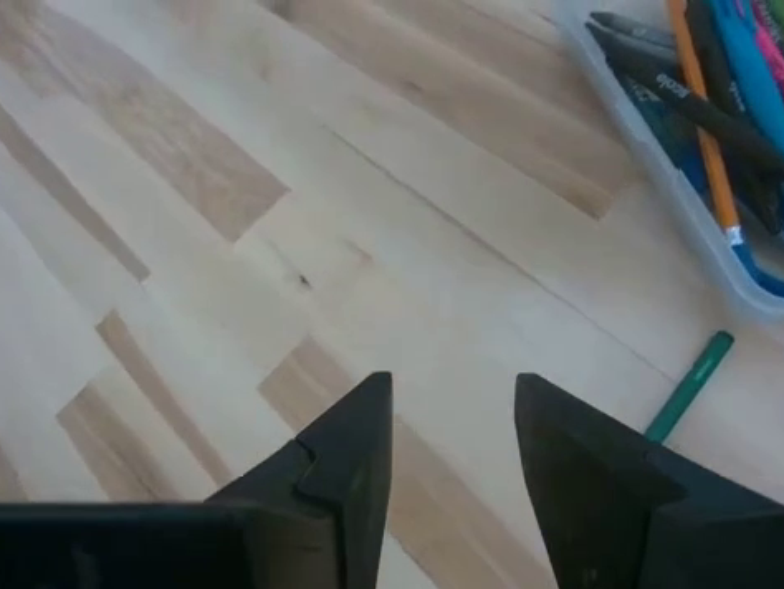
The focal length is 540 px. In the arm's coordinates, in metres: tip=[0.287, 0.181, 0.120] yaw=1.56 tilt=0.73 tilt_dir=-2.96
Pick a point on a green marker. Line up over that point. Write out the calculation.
Green marker: pixel (683, 396)
Spot straight below the gripper: (482, 448)
Gap right in the image ≈ 0.087 m
Gap up in the image ≈ 0.020 m
Image right, in the arm's axes = (cos(yaw), sin(yaw)) = (cos(1.56), sin(1.56)) = (0.011, 1.000)
Image up, in the arm's axes = (-sin(yaw), cos(yaw)) = (-1.000, 0.011)
Move = gap right * image right + gap up * image up = 0.087 * (0.011, 1.000) + 0.020 * (-1.000, 0.011) = (-0.019, 0.087) m
Target = tip + move = (0.287, 0.181) + (-0.019, 0.087) = (0.268, 0.268) m
Distance to move = sqrt((-0.019)^2 + 0.087^2) = 0.089 m
Already lined up (within 0.02 m)? 0.089 >= 0.02, so no
